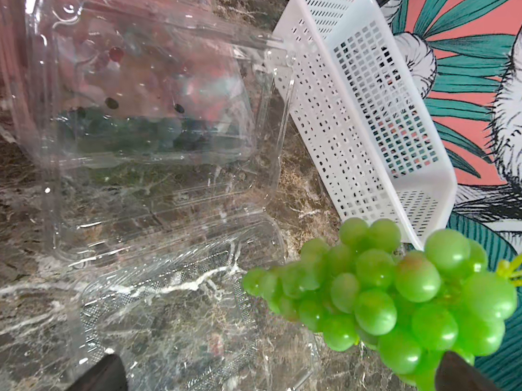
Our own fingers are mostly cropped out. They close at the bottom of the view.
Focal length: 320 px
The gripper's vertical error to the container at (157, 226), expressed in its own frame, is 5.8 cm down.
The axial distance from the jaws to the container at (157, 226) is 16.2 cm.
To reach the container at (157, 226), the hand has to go left.
